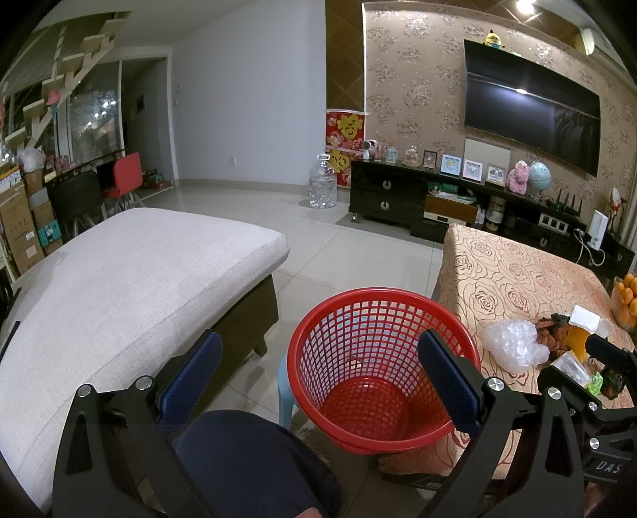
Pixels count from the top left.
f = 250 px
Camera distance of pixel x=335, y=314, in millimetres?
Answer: It's roughly 305 mm from the lens.
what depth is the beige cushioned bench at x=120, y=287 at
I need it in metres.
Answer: It's about 0.357 m away.
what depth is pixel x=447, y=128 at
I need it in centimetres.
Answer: The depth is 141.0 cm.
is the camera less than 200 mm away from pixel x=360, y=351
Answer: nope
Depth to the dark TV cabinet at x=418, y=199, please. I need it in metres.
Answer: I'd say 1.411 m.
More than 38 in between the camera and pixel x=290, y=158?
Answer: yep
